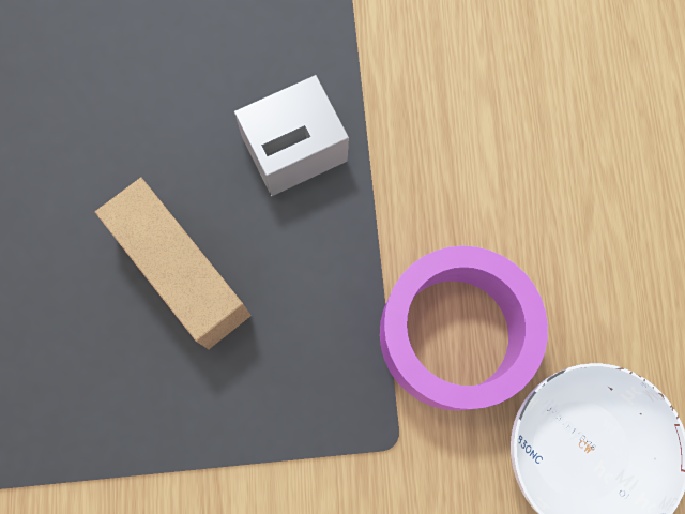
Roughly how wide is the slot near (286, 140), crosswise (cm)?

about 1.0 cm

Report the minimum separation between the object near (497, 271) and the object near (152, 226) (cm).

about 9.0 cm

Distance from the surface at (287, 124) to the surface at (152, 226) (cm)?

about 11.2 cm

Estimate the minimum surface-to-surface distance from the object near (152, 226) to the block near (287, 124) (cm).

about 6.5 cm

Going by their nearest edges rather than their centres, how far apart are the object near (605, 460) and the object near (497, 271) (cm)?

about 0.7 cm

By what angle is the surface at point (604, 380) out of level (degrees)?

about 59°

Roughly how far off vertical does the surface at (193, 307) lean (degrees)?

about 90°

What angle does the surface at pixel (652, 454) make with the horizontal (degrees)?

about 49°

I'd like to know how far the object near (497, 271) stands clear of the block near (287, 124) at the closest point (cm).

about 9.5 cm

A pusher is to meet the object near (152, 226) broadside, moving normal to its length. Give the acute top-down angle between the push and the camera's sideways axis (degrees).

about 44°

